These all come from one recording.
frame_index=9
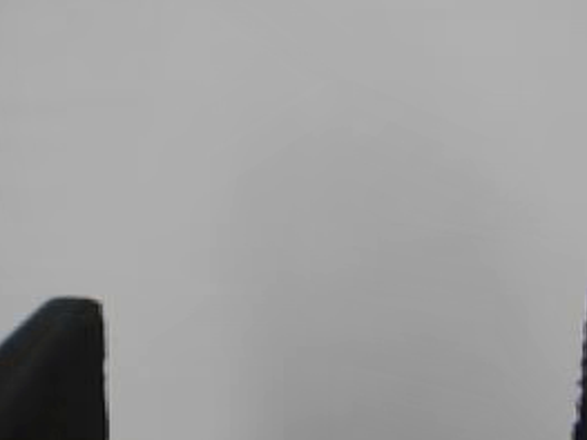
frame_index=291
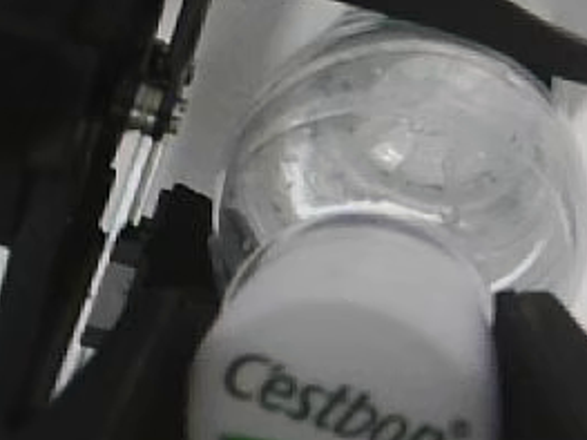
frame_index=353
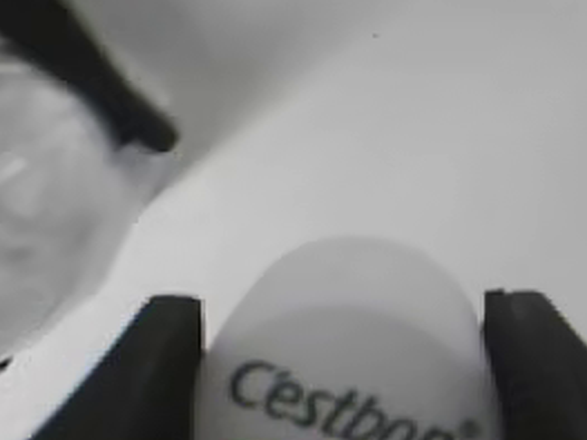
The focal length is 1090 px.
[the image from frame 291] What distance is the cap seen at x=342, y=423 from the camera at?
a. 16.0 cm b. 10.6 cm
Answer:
b
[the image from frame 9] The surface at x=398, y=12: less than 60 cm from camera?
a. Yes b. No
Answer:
a
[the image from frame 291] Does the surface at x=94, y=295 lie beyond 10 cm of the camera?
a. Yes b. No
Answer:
a
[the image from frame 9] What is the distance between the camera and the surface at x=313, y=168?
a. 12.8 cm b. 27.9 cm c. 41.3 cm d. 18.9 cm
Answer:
c
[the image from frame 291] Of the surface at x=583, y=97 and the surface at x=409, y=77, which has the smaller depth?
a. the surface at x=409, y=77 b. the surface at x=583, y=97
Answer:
a
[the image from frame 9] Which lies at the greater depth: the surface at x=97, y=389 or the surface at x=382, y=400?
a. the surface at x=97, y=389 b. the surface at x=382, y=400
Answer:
b
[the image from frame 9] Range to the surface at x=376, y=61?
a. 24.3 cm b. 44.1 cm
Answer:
b
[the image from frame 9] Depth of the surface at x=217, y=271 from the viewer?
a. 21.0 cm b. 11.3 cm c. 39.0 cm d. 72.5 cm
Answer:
c
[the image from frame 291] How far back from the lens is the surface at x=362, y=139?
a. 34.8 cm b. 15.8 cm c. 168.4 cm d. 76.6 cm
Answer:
b
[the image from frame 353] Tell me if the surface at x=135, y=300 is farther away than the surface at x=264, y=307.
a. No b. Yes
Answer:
b
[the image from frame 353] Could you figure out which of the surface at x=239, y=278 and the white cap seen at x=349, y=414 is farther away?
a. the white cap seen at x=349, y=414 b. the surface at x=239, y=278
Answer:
b
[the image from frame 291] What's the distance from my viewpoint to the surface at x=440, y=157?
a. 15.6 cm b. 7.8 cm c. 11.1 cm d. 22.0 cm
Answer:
a
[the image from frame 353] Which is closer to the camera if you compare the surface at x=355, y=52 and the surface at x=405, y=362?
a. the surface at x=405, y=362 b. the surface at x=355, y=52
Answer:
a
